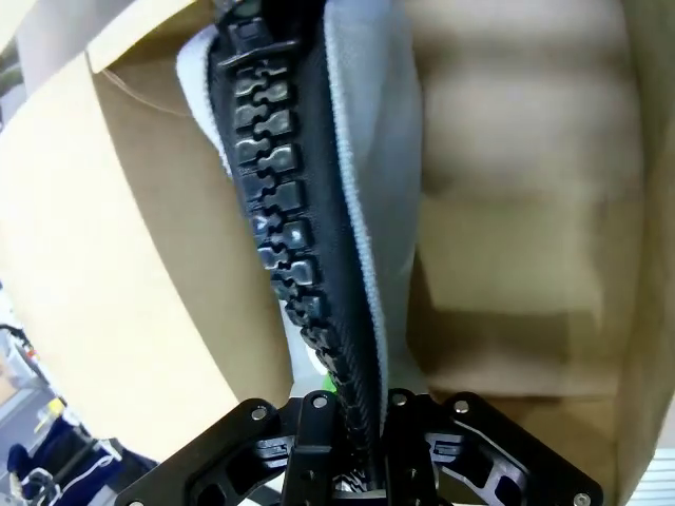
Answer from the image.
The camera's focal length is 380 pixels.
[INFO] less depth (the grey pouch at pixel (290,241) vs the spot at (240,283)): the grey pouch at pixel (290,241)
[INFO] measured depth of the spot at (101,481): 151.4 cm
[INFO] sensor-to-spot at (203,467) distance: 8.7 cm
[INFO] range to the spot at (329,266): 8.3 cm
